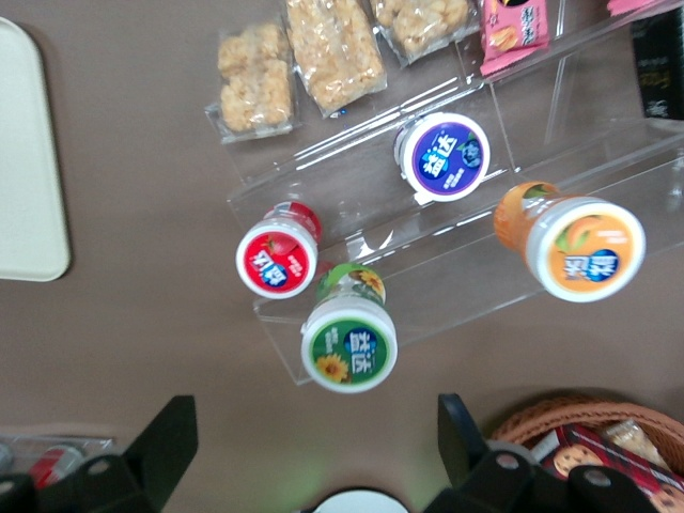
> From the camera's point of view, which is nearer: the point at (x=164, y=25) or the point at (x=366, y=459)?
point at (x=164, y=25)
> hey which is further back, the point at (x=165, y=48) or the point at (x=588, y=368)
point at (x=588, y=368)
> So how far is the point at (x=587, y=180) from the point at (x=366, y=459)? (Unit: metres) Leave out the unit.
0.430
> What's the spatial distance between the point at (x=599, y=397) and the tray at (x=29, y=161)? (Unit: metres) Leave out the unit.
0.711
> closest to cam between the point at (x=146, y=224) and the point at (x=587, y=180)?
point at (x=587, y=180)
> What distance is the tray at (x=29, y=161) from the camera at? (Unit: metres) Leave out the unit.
0.431
